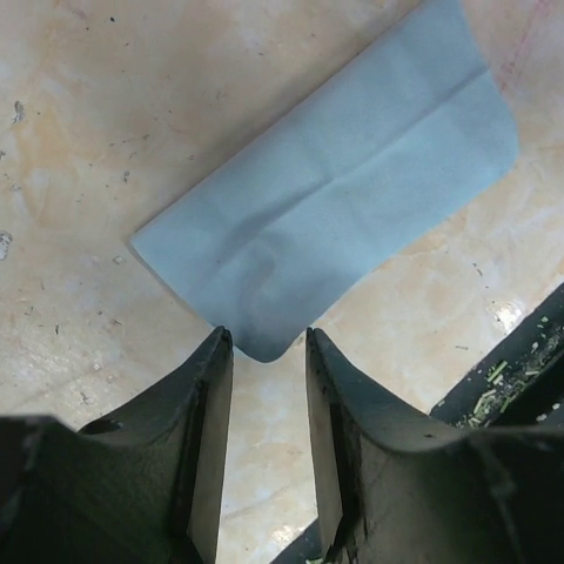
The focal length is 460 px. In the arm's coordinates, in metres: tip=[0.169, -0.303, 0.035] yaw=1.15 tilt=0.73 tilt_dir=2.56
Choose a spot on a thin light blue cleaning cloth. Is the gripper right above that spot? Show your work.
Thin light blue cleaning cloth: at (407, 134)
Going straight down, the gripper lands at: (263, 325)
Error right in the image ≈ 0.053 m
Error up in the image ≈ 0.068 m
Image right, in the arm's axes = (cos(yaw), sin(yaw)) = (cos(1.15), sin(1.15)) = (0.408, 0.913)
Image up, in the arm's axes = (-sin(yaw), cos(yaw)) = (-0.913, 0.408)
Move = error right × image right + error up × image up = 0.053 × (0.408, 0.913) + 0.068 × (-0.913, 0.408) = (-0.040, 0.076) m
Goal = tip + move = (0.169, -0.303) + (-0.040, 0.076) = (0.129, -0.227) m
Length of the move = √((-0.040)² + 0.076²) = 0.086 m
Lined up (within 0.02 m)? 0.086 ≥ 0.02, so no
